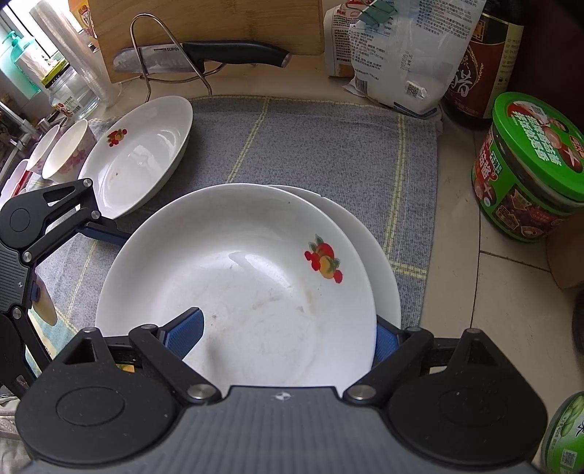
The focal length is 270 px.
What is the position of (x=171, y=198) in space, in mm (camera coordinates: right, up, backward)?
(-112, 51, -252)

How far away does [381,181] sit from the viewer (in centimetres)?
20.3

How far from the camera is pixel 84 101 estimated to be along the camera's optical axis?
39.9cm

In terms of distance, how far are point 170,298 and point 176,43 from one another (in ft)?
0.908

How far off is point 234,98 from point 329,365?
0.963ft

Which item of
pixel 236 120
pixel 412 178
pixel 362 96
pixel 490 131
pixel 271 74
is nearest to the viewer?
pixel 490 131

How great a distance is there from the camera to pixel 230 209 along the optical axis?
0.520 feet

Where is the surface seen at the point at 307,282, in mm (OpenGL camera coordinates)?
(13, -18, -147)

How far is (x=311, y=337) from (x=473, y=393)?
9.6 centimetres

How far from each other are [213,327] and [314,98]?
24.7cm

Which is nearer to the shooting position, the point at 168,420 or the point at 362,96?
the point at 168,420

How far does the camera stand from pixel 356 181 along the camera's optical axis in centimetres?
21.0

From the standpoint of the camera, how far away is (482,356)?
0.068 m

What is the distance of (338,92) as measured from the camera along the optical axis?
0.258 meters

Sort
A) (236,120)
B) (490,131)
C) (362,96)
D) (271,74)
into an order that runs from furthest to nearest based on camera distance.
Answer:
(271,74) → (236,120) → (362,96) → (490,131)

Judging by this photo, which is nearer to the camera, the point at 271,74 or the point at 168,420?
the point at 168,420

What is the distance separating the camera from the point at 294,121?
25.1 cm

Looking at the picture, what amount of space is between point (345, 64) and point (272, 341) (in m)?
0.286

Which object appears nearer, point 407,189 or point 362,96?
point 407,189

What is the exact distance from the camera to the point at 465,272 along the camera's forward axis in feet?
0.541

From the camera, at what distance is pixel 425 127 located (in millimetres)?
201

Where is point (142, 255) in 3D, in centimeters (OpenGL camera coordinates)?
(-9.0, -0.4, -15.8)

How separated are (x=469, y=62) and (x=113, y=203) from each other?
0.383 m
